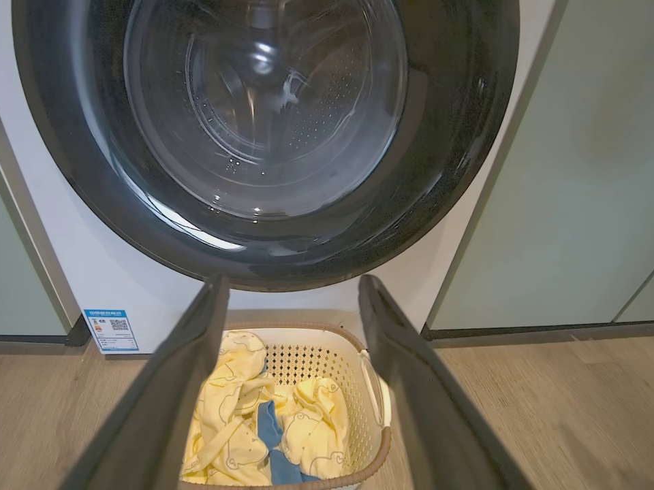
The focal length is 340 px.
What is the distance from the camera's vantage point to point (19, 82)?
30.0 centimetres

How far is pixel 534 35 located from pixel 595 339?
28.85 inches

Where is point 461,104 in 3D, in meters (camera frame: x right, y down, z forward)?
(0.134, -0.141, 0.340)

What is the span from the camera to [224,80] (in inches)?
13.85

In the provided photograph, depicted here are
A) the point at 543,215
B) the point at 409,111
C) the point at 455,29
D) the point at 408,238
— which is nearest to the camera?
the point at 455,29

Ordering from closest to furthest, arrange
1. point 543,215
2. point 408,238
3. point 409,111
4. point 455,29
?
point 455,29
point 409,111
point 408,238
point 543,215

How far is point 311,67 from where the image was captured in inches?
13.75

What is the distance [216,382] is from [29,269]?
321 millimetres

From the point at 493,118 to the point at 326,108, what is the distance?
0.561ft

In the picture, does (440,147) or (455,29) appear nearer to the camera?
(455,29)

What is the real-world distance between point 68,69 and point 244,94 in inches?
6.84

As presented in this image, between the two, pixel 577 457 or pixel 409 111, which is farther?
pixel 577 457

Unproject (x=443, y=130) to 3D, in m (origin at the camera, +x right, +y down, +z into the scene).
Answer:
(0.121, -0.120, 0.356)

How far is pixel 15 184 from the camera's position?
0.370 metres

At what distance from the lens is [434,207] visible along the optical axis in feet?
1.305

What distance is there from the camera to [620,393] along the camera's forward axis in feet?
2.230

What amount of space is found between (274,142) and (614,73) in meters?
0.404

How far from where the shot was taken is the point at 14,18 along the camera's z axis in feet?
0.815

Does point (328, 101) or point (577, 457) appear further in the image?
point (577, 457)

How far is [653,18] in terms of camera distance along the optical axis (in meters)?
0.362

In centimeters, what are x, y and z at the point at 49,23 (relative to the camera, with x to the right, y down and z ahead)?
(-24.7, -19.9, 26.0)

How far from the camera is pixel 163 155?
38.3 centimetres

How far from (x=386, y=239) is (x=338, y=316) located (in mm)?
213
